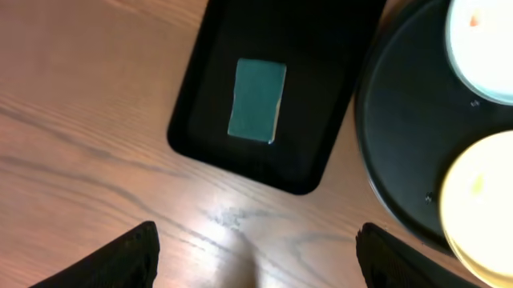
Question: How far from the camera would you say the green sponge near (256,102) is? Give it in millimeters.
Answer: 316

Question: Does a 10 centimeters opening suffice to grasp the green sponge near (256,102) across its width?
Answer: Yep

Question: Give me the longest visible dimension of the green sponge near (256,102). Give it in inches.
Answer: 3.8

